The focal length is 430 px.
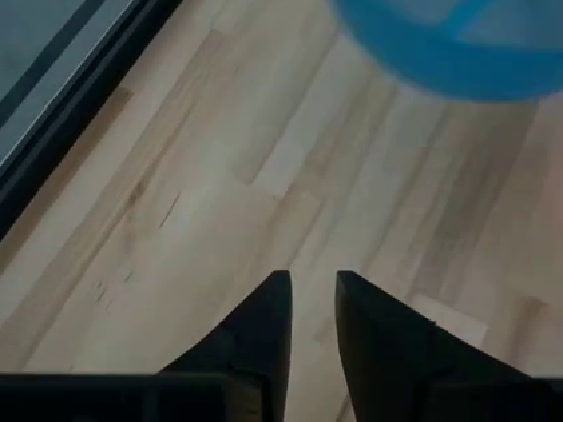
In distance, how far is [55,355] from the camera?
9.60 inches

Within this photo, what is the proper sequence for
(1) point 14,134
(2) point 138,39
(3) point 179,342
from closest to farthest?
1. (3) point 179,342
2. (1) point 14,134
3. (2) point 138,39

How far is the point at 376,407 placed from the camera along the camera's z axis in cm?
7.6

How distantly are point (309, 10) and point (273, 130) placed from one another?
10.6 cm

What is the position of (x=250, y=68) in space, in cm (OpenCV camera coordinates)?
(-2.2, -10.1, 30.8)

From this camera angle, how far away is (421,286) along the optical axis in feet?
0.794

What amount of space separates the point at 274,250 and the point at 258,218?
0.075 feet

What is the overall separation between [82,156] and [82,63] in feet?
0.230

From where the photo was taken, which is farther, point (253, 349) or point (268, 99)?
point (268, 99)

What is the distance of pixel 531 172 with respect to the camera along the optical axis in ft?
0.858

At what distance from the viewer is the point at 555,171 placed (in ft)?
0.855

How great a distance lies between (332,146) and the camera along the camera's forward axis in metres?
0.280

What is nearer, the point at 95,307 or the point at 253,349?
the point at 253,349

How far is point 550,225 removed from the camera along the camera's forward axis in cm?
24.9

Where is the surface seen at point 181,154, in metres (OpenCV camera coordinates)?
(-0.066, -0.037, 0.287)

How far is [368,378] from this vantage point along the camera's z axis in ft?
0.261

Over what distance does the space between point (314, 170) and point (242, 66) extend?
98 mm

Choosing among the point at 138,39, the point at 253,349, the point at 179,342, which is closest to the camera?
the point at 253,349

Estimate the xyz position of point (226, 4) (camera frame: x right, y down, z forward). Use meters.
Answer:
(-0.042, -0.158, 0.333)

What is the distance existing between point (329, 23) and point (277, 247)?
17.4cm

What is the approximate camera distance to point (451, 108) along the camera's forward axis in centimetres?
28.3

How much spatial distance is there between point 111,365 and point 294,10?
27.3 cm

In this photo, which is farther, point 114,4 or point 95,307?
point 114,4
